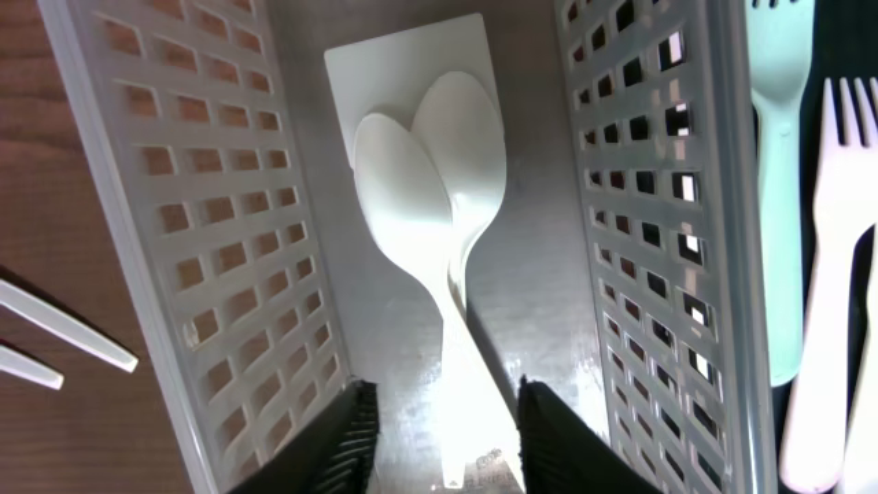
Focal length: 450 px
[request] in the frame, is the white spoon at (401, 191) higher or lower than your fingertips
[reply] The white spoon at (401, 191) is higher in the frame.
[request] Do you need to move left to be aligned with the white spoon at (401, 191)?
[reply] Yep
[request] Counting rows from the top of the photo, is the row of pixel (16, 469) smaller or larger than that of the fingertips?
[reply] The row number is larger for pixel (16, 469).
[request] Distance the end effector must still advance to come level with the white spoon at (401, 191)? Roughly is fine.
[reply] That'd be 8 cm.
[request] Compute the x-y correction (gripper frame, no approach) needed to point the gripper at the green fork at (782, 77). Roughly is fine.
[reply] Move 11 cm to the right and 6 cm up.
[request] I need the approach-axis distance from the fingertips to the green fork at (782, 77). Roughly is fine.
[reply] 9 cm from the fingertips.
